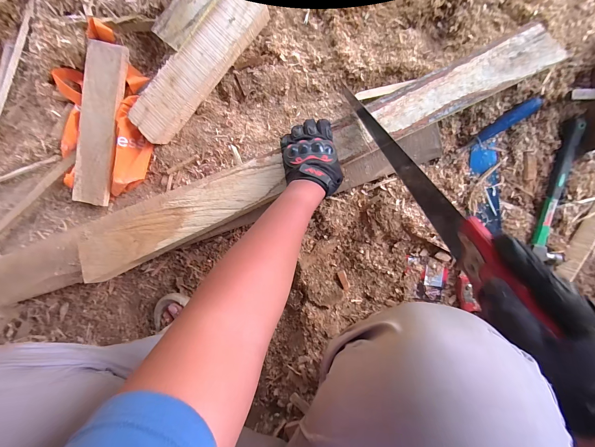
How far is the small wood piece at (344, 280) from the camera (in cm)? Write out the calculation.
Opposite edges: (340, 270), (347, 291)
Real size ≈ 4.9 cm
Size in the image = √((347 − 340)² + (291 − 270)²) = 22 px
Focal length ≈ 260 px
Depth = focal length × real size ÷ size in the image = 260 × 4.9 ÷ 22 = 57.9 cm
